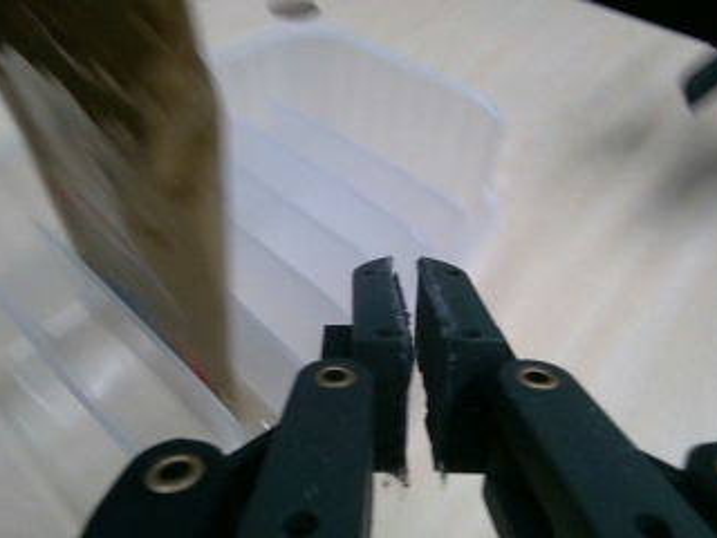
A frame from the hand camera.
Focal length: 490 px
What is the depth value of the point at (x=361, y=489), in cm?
Roughly 5.2 cm.
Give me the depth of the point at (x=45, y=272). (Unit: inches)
Roughly 9.9 in.
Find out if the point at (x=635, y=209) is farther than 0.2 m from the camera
Yep.
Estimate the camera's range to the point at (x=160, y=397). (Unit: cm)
Estimated at 22.2 cm.
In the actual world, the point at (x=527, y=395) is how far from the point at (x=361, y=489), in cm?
approx 2.8 cm
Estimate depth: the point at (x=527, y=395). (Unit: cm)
I'd estimate 6.8 cm.
